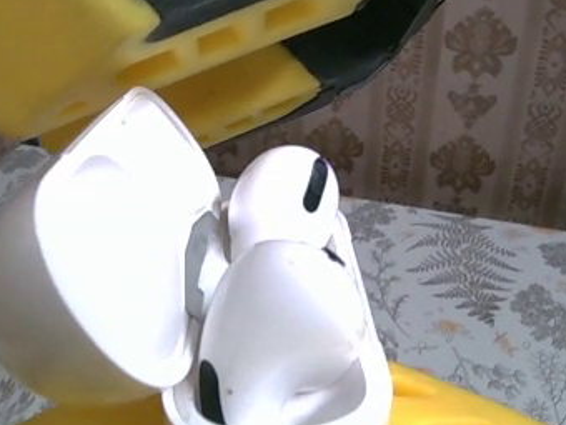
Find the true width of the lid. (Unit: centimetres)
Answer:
2 centimeters
